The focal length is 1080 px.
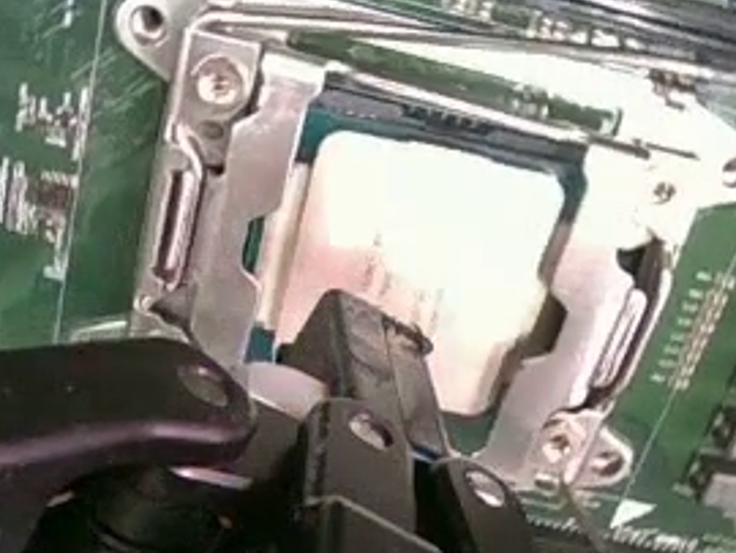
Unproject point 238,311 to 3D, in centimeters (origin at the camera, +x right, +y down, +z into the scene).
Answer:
(-2.1, 0.6, 17.7)

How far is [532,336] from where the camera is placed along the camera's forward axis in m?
0.18

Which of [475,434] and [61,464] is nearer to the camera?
[61,464]

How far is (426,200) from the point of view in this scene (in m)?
0.17

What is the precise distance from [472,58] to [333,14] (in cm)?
2.2

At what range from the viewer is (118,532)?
104 millimetres

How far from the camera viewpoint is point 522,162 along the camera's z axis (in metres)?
0.17

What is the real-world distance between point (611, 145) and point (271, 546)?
0.09 meters

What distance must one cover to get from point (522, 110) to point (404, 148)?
0.062 feet

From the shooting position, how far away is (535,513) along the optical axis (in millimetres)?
204

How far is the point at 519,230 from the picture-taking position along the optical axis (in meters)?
0.17

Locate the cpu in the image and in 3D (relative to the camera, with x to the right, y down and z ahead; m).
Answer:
(437,257), at (0.011, -0.003, 0.175)

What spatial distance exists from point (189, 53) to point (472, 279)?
0.06 meters

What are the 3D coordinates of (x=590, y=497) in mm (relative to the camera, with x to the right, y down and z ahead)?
(42, 42, 204)

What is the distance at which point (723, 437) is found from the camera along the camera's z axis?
0.640 feet

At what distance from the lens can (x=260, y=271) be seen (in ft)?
0.57

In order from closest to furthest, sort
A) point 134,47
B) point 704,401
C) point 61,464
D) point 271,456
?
1. point 61,464
2. point 271,456
3. point 134,47
4. point 704,401

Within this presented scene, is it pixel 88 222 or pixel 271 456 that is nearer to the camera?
pixel 271 456
